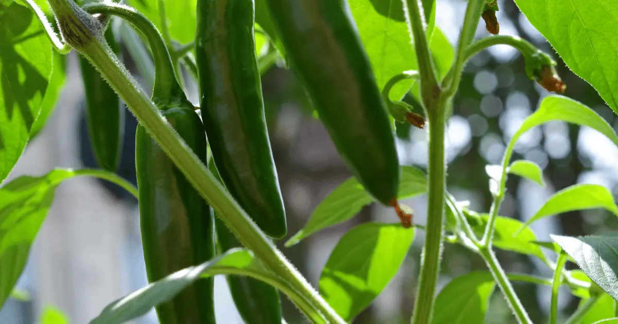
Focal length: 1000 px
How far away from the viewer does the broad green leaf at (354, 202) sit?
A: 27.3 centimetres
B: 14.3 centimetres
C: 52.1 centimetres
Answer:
C
